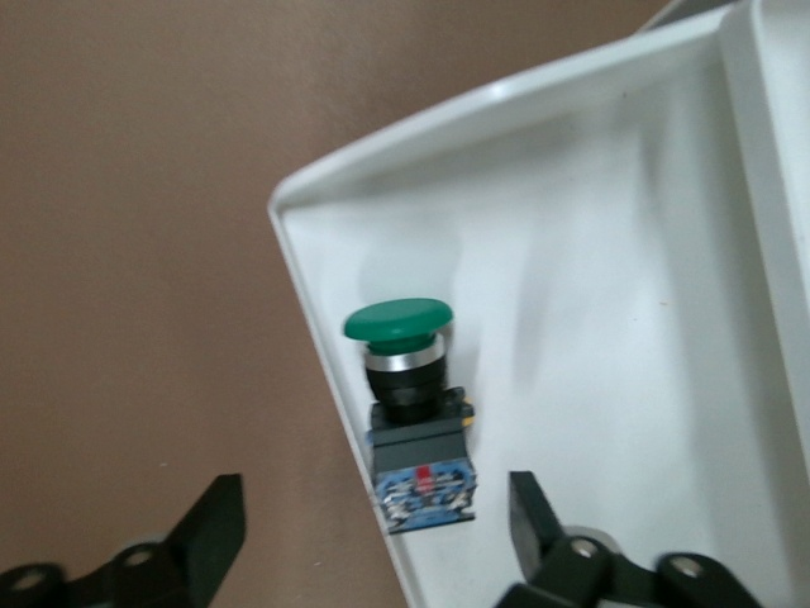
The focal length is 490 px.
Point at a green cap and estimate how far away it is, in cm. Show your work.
Position in the image: (395, 326)
Opposite edges: (346, 334), (451, 319)
Apparent size = √((451 − 346)² + (334 − 319)²) = 106 px
Physical size ≈ 3.7 cm
Distance from the camera = focal length × physical size / apparent size = 490 × 3.7 / 106 = 17.1 cm
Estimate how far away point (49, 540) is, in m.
0.276
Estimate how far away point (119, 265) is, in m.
0.257
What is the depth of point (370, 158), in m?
0.174
